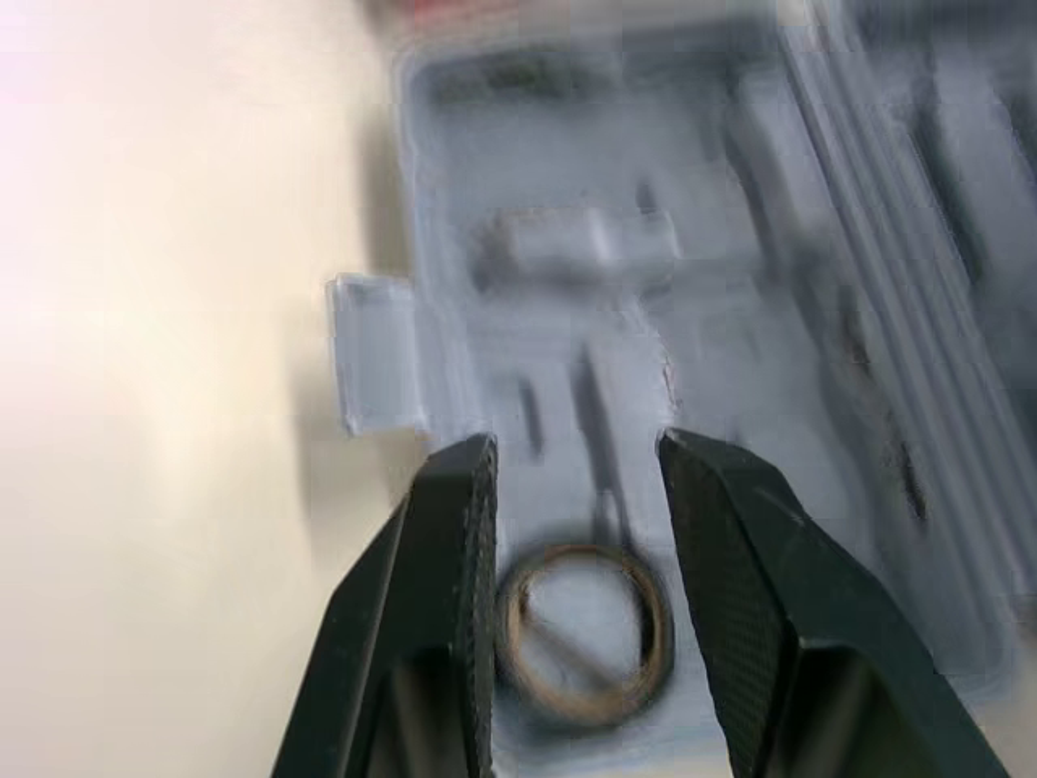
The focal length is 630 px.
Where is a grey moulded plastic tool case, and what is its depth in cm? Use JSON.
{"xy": [642, 258], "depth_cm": 17.0}
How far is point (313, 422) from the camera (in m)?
0.169
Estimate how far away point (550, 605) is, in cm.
14.3
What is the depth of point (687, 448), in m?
0.090
